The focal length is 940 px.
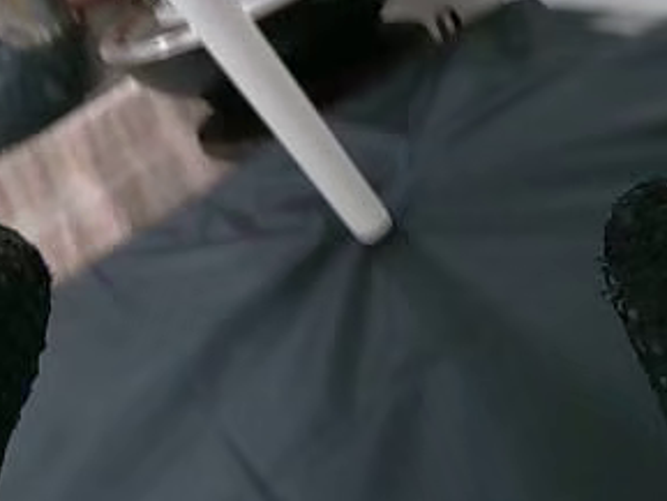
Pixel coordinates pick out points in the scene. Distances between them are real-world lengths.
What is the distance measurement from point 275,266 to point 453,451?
22.5 centimetres

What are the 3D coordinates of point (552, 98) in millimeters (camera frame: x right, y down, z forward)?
(152, -106, 657)

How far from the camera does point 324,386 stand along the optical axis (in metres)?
0.483

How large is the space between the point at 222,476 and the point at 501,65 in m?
0.428

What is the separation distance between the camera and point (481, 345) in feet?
1.529

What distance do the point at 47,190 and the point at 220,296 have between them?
61.9 centimetres

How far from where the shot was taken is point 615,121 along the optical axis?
593 mm

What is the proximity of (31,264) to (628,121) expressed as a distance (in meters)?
0.540

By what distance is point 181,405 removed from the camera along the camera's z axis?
1.676 feet

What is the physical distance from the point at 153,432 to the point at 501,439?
0.614ft

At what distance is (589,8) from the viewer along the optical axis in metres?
0.770

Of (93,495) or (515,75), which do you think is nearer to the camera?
(93,495)

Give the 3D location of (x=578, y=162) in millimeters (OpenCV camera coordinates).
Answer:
(146, -53, 569)

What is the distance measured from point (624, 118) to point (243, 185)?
29.7cm

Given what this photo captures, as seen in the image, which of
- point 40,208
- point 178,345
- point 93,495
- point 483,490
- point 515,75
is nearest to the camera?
point 483,490

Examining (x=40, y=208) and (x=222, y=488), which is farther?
(x=40, y=208)

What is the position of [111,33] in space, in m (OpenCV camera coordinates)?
(-0.253, -0.247, 1.048)

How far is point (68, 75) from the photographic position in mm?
1173

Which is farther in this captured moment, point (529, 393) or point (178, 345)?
point (178, 345)

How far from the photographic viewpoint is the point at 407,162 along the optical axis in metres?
0.665

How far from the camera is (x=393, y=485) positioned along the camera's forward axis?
0.409m

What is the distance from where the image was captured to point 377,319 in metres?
0.516

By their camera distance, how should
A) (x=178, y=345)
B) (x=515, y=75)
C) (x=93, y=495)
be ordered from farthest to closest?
(x=515, y=75), (x=178, y=345), (x=93, y=495)
